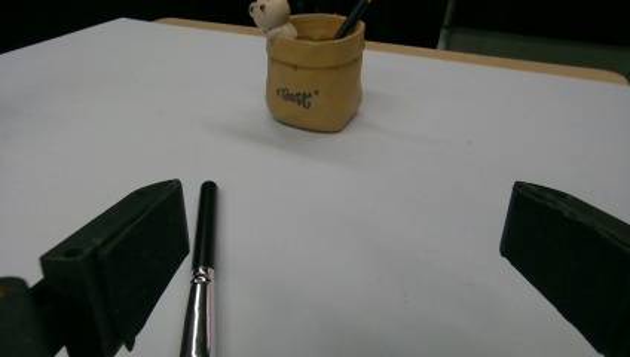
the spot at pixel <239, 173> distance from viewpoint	24.3 cm
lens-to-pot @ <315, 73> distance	24.3 cm
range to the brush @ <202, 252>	17.6 cm
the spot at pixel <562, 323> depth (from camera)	15.2 cm
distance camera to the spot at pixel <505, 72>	36.7 cm
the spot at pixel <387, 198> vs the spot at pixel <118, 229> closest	the spot at pixel <118, 229>
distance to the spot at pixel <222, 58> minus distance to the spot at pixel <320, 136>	14.9 cm
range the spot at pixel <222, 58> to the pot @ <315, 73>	23.6 cm
